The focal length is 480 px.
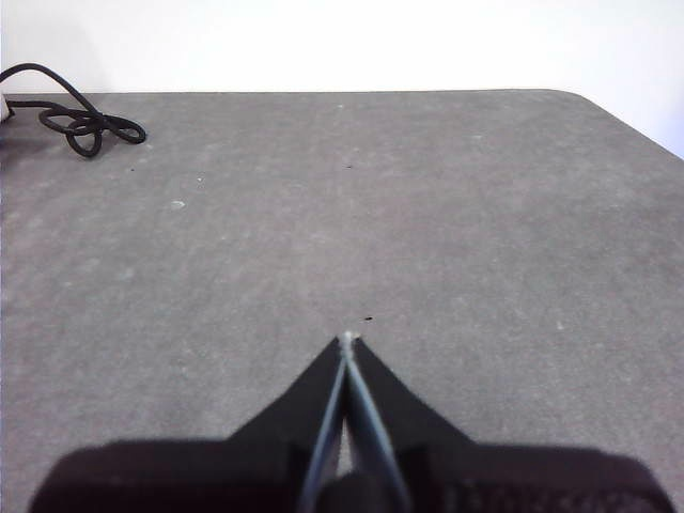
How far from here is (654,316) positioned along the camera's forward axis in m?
0.32

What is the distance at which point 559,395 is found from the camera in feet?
0.87

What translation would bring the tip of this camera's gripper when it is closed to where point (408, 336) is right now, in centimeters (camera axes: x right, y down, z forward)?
(3.6, 2.5, 16.7)

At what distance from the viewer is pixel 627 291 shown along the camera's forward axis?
0.34 m

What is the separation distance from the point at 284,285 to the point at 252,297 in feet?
0.08

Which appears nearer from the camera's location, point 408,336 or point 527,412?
point 527,412

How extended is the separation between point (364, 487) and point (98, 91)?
789 mm

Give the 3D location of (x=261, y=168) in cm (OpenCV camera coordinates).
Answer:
(-9.3, -9.0, 50.3)

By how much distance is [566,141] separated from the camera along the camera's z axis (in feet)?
1.89

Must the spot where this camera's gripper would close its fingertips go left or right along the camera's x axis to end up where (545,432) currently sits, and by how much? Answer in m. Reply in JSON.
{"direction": "right", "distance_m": 0.099}

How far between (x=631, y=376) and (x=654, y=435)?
0.04 metres

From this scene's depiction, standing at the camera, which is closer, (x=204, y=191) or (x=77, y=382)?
(x=77, y=382)

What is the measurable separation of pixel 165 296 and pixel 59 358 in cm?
7.1

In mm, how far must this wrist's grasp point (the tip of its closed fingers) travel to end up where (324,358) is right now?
23

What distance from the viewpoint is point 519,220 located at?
420 millimetres

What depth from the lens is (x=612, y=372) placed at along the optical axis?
0.28 metres

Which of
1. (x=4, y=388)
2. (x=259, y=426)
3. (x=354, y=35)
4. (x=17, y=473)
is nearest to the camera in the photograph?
(x=259, y=426)

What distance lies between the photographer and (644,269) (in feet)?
1.19

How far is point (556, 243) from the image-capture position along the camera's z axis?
391mm

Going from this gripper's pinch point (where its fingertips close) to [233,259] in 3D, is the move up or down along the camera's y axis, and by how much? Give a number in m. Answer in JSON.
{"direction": "up", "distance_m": 0.023}

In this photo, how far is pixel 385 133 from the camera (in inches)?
23.36

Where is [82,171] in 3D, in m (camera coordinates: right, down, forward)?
(-0.269, -0.084, 0.487)

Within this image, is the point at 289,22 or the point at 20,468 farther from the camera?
the point at 289,22

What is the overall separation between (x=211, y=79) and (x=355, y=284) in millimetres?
513

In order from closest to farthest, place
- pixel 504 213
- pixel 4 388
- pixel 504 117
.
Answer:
1. pixel 4 388
2. pixel 504 213
3. pixel 504 117

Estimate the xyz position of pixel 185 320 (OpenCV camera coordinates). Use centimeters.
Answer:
(-10.6, 4.2, 30.9)

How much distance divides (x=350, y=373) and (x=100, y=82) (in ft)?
2.49
